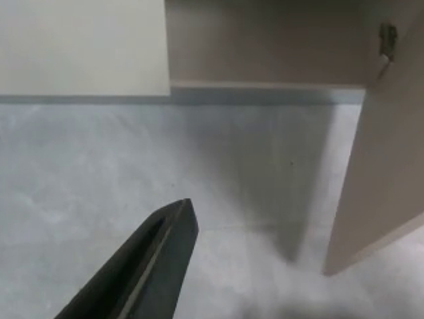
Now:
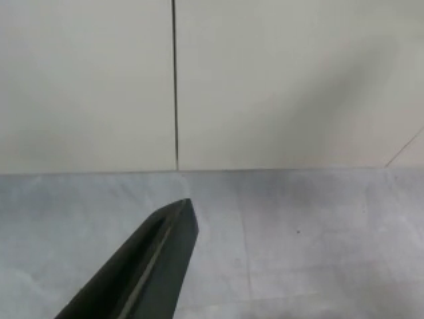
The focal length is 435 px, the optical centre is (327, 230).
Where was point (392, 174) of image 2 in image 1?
hidden
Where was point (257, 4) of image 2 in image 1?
out of view
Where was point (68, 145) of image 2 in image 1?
[64, 59]
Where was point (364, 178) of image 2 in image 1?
[355, 114]
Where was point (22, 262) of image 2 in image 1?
[23, 185]
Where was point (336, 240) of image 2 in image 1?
[328, 171]
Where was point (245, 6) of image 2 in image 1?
out of view
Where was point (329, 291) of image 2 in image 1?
[321, 219]
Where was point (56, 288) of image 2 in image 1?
[57, 210]
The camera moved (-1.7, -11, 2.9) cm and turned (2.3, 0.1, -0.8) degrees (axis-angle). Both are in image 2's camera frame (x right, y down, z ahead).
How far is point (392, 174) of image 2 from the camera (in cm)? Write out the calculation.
Match in image 1: hidden, so can't triangulate
Depth: about 102.3 cm
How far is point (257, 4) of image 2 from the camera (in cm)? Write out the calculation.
Match in image 1: out of view, so can't triangulate
Depth: about 42.6 cm
